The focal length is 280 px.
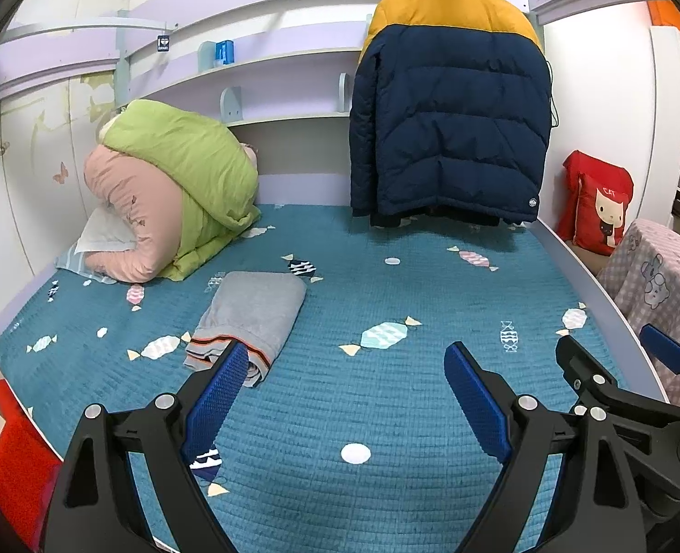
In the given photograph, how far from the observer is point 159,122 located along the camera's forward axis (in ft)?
2.008

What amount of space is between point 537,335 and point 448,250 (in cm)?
39.3

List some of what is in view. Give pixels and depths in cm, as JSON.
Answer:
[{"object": "teal sheet", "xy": [391, 295], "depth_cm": 66.9}, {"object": "folded grey garment", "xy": [255, 312], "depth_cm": 60.1}]

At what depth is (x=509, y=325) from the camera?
550mm

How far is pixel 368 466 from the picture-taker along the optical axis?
0.348 m

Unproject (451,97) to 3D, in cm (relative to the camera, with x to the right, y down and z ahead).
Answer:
(29.0, -46.9, 58.0)

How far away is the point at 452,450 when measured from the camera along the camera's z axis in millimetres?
350

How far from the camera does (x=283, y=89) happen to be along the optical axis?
85.4 centimetres

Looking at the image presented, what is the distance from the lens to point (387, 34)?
0.524m

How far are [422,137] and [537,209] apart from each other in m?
0.386

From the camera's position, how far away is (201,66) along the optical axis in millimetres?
722

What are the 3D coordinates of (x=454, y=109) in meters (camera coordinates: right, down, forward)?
(0.297, -0.440, 0.595)

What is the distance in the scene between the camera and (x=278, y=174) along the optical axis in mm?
1124

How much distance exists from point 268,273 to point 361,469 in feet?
1.677

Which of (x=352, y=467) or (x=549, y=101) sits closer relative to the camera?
(x=352, y=467)

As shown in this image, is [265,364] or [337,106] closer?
[265,364]

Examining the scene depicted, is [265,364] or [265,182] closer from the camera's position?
[265,364]

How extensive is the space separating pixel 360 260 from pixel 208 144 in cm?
58.4
